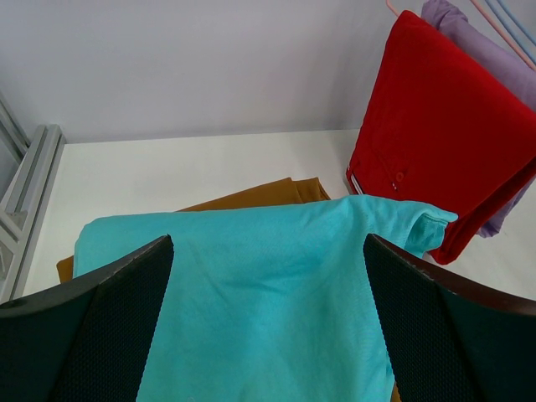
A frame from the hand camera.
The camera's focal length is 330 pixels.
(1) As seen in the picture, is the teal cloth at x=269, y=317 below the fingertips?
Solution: yes
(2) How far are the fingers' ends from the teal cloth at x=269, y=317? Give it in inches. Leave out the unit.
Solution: 3.9
